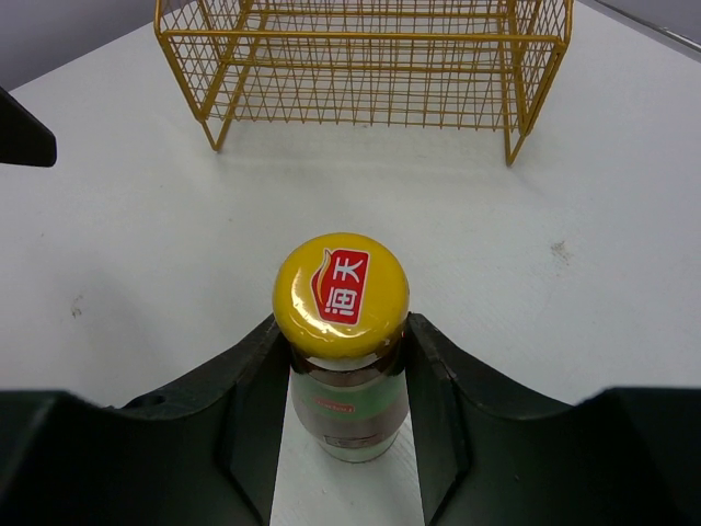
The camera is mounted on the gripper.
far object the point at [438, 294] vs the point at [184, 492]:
the point at [438, 294]
